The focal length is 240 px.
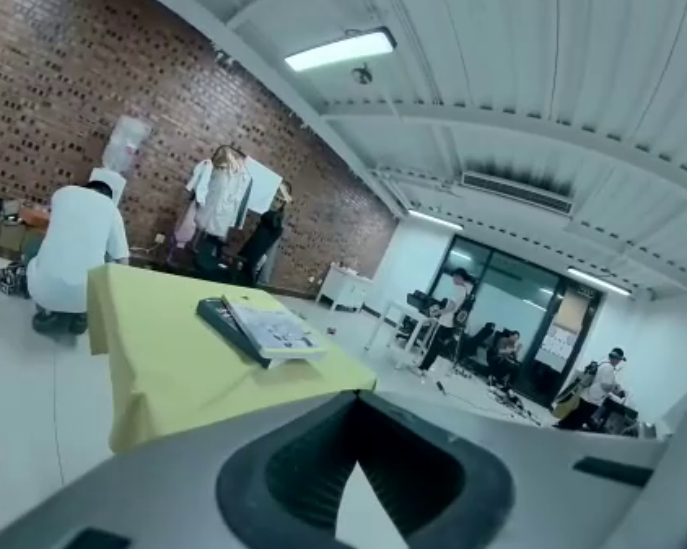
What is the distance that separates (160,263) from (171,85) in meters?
1.88

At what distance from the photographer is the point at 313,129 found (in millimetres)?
3247

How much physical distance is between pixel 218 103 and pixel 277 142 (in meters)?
0.91

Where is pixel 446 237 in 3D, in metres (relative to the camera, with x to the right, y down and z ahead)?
(2.275, -0.829, 5.125)

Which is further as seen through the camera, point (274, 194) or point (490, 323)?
point (490, 323)

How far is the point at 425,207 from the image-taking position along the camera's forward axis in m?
5.29

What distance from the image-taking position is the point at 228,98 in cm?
226.4

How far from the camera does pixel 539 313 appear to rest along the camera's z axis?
167.54 inches

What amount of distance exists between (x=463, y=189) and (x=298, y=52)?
2.70 m

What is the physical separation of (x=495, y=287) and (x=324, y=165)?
4311 mm

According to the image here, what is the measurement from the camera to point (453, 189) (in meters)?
3.40

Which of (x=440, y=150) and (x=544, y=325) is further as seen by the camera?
(x=544, y=325)

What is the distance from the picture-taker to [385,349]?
3.63m

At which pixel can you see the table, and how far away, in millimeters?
[178, 365], 365 millimeters

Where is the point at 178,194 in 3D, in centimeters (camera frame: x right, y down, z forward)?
(-178.5, -85.8, 231.3)

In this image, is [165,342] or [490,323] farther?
[490,323]

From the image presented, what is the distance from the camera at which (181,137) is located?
2.10 metres

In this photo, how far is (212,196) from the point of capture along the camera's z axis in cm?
224.2

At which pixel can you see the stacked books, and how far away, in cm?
[258, 326], 55.9 cm
